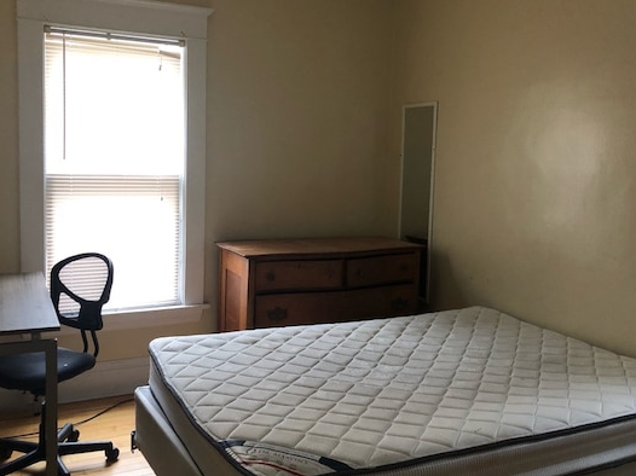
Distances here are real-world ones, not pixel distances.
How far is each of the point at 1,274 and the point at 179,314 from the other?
0.99m

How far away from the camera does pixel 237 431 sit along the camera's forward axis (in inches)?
70.0

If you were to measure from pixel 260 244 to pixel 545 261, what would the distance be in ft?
5.08

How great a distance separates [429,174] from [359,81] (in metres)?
0.79

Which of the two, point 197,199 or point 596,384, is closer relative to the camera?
point 596,384

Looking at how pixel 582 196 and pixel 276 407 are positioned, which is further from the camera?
pixel 582 196

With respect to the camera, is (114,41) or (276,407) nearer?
(276,407)

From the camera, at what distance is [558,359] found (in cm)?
259

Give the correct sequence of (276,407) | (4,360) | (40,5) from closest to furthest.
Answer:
(276,407) < (4,360) < (40,5)

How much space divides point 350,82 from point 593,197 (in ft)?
5.82

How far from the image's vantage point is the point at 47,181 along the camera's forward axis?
3.17 metres

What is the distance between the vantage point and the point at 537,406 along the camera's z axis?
2.06m

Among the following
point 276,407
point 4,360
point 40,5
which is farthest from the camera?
point 40,5

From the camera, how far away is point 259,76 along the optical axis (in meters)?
3.66

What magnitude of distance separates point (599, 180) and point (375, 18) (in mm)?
1932

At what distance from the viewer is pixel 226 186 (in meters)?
3.64

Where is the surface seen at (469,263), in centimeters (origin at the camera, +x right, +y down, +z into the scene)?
(88, 15, 355)

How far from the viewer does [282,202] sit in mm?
3827

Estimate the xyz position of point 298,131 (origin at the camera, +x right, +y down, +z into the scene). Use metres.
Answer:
(-0.13, -0.69, 3.83)

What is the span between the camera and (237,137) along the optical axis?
363cm

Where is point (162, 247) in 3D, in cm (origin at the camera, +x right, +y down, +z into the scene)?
(-92, 5, 351)

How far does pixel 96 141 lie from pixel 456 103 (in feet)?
6.83

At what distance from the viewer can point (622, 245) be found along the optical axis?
8.84 ft
